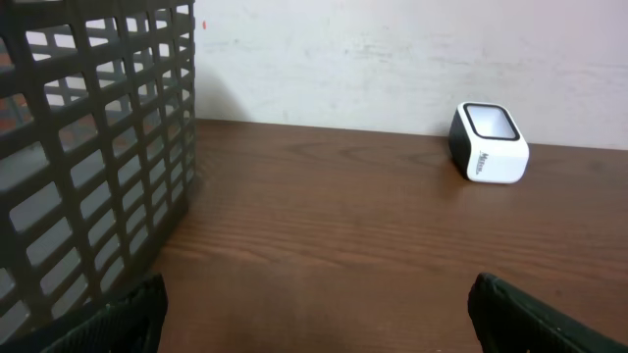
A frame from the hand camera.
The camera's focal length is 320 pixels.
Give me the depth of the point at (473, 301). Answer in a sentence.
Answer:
The camera is separated from the point at (473, 301) by 95 millimetres.
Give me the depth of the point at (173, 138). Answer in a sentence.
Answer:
The camera is separated from the point at (173, 138) by 299 millimetres.
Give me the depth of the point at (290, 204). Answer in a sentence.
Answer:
The camera is separated from the point at (290, 204) by 406 millimetres.
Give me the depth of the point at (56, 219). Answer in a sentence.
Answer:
The camera is separated from the point at (56, 219) by 167 millimetres.
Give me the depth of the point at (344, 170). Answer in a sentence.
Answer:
The camera is separated from the point at (344, 170) by 487 millimetres.
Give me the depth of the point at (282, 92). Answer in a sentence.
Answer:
The camera is separated from the point at (282, 92) by 565 millimetres.
